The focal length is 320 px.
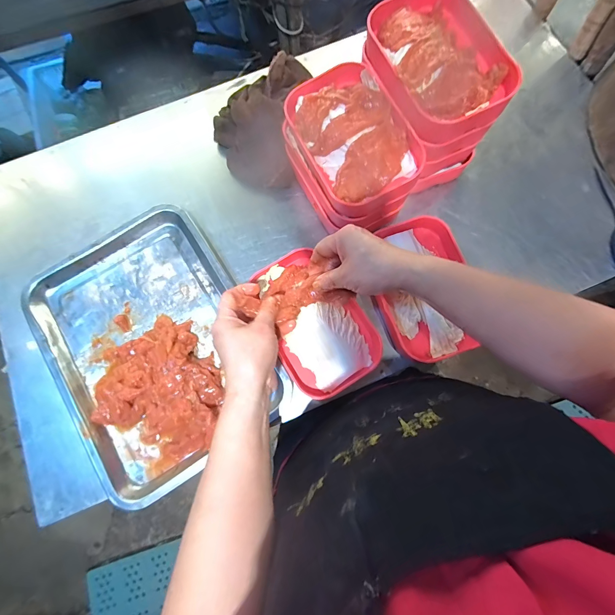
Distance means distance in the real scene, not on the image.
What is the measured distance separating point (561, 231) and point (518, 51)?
33.3 cm

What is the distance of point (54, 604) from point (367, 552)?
1518 mm

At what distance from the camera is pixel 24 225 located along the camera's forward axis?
1.588 feet

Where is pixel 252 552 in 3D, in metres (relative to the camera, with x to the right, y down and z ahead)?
(-0.043, 0.195, 0.255)

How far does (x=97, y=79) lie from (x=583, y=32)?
136.1 cm

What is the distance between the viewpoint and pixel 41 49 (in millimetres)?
1397

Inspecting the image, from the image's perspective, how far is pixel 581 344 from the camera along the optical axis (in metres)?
0.26

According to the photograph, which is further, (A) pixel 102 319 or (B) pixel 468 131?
(A) pixel 102 319

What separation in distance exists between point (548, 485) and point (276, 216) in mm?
434

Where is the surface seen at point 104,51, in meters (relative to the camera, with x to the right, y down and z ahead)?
(-0.670, -0.844, 1.056)

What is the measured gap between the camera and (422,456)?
0.692 ft

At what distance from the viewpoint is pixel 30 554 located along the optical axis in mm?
1088

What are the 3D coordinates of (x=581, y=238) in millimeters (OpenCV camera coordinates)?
(390, -98, 456)

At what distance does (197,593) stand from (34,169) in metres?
0.63

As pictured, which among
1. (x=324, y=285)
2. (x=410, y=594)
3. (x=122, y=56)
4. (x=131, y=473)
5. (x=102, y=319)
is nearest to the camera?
(x=410, y=594)

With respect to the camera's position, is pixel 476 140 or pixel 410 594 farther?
pixel 476 140

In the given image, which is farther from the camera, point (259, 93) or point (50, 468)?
point (259, 93)

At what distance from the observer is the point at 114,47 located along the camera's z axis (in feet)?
3.44

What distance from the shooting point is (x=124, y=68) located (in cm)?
110.2

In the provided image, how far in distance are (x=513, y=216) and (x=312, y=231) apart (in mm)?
300

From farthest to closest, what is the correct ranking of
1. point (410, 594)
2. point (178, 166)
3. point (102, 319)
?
point (178, 166) → point (102, 319) → point (410, 594)

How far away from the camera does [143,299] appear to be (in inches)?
18.21

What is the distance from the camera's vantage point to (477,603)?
5.39 inches
